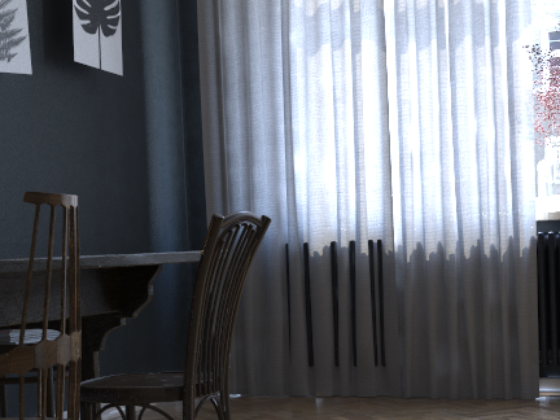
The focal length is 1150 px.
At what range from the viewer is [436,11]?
17.2 feet

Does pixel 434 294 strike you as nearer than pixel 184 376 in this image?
No

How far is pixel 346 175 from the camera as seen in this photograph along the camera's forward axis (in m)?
5.46

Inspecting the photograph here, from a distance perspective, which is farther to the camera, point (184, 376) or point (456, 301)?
point (456, 301)

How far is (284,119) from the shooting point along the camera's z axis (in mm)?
5543

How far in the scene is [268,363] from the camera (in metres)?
5.55

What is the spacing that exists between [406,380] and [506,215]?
2.88ft

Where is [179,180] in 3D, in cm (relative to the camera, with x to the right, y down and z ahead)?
(-51, -15, 587)

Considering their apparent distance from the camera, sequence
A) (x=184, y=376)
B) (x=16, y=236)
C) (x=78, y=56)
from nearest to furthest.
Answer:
(x=184, y=376) < (x=16, y=236) < (x=78, y=56)

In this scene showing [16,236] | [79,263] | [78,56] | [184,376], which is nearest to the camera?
[79,263]

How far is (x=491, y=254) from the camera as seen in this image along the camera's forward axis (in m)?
5.16

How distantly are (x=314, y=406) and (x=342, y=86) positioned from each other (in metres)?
1.51

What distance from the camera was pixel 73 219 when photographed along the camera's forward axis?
2.30m

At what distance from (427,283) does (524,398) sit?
675 mm

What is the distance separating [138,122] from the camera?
5.50 metres

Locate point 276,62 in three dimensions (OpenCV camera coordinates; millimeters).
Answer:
(-16, -703, 5604)

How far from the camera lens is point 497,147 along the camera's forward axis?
5115mm

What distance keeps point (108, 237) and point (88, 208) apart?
0.67 ft

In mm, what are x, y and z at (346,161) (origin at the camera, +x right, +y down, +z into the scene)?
(315, -227, 5466)

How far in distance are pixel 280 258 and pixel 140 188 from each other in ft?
2.46

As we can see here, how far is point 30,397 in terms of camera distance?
4.53 m

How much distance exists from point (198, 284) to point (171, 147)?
3153 millimetres

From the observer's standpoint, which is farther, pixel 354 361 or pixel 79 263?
pixel 354 361
